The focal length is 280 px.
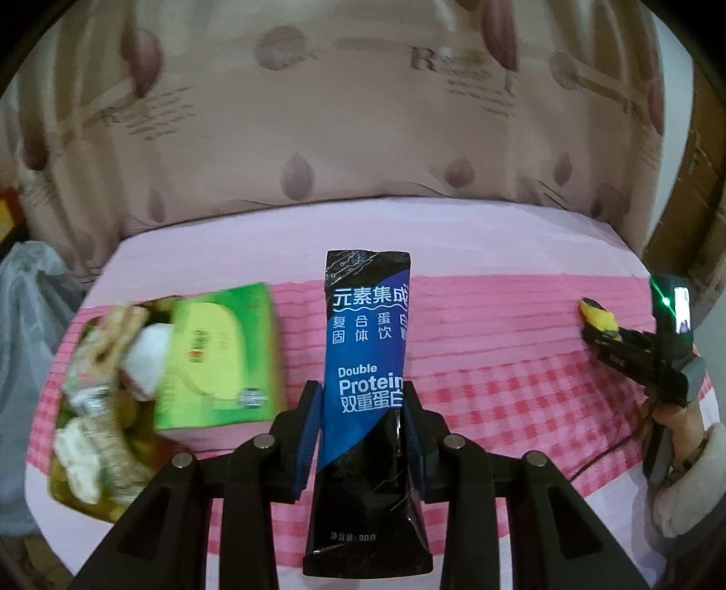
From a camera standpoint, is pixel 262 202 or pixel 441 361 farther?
pixel 262 202

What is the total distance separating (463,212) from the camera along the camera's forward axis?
466 millimetres

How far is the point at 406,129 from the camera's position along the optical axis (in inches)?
14.60

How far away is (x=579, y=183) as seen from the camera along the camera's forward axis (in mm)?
415

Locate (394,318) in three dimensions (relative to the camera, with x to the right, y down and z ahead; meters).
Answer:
(0.017, 0.004, 0.131)

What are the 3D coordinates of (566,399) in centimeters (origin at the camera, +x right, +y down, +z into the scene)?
(23.5, 10.0, 23.8)

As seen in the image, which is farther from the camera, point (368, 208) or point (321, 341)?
point (368, 208)

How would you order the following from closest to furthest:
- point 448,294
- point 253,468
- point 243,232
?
point 253,468 < point 448,294 < point 243,232

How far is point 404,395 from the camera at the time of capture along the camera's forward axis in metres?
0.112

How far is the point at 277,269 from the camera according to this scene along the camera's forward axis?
377 millimetres

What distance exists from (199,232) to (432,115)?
0.456 metres

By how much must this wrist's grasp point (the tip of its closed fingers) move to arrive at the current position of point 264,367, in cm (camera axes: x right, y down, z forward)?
(-7.4, 1.1, 7.9)

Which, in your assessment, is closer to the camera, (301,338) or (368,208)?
(301,338)

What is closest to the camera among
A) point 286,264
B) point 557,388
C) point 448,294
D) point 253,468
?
point 253,468

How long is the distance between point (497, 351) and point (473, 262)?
154mm

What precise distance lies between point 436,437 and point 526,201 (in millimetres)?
563

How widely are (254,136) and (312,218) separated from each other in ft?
0.586

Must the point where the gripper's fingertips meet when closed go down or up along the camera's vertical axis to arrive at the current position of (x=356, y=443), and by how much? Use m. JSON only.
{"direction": "down", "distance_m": 0.018}

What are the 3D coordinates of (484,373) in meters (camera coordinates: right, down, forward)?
(0.133, 0.067, 0.268)

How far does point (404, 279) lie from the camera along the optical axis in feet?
0.467

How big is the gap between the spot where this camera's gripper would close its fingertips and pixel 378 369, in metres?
0.018

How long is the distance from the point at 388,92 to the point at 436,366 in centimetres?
38.8

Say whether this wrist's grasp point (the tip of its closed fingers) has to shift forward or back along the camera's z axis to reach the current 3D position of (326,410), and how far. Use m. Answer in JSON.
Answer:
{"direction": "back", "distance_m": 0.020}

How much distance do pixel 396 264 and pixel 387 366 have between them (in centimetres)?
5.7

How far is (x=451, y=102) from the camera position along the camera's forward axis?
0.328 meters

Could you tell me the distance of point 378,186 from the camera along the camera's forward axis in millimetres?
452

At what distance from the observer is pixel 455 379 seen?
0.859 feet
